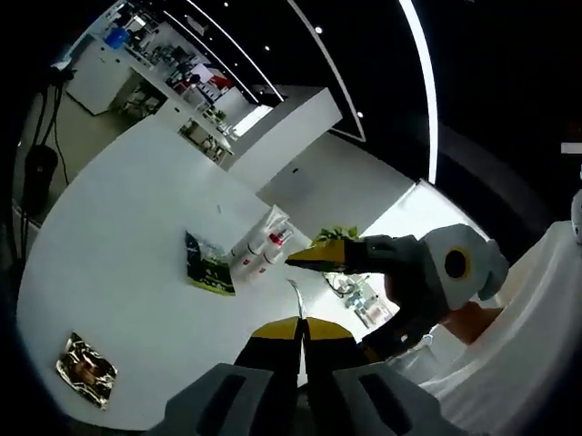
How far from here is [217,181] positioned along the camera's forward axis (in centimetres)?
85.8

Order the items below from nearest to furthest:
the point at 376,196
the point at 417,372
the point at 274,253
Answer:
the point at 274,253 → the point at 417,372 → the point at 376,196

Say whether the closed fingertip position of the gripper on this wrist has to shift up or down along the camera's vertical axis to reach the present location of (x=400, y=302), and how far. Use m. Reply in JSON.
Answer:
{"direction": "down", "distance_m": 0.021}

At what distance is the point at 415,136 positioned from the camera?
2356mm

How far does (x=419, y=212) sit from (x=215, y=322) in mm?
3181

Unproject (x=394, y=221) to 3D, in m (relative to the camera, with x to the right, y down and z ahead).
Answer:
(1.484, -0.125, 2.764)

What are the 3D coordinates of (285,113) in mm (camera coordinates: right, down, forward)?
(-232, -1813, 2626)

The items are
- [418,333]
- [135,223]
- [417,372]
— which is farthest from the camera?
[417,372]

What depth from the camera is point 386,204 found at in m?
2.905

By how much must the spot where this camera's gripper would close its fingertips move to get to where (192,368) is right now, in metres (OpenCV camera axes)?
(-0.135, 0.128, 0.043)

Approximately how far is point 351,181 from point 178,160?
120.93 inches

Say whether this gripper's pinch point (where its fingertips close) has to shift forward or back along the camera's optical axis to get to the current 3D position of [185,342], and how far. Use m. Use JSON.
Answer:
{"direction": "forward", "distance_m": 0.067}

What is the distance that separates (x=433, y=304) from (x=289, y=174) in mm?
3872

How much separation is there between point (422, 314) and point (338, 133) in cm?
431.8

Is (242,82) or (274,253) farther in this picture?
(242,82)

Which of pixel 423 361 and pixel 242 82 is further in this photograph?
pixel 242 82

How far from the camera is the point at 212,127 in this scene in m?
2.537

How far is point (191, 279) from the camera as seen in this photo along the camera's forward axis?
29.8 centimetres

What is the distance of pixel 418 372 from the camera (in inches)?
45.81

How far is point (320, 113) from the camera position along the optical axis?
278.6cm

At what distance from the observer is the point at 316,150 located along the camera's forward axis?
382.6 cm

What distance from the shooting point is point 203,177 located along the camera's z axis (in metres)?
0.718

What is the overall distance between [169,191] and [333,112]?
128.61 inches

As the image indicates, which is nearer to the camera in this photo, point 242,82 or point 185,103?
point 185,103

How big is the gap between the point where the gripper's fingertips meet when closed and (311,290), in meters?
0.715

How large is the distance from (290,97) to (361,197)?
7.128 ft

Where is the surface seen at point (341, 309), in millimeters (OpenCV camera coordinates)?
(223, 429, 949)
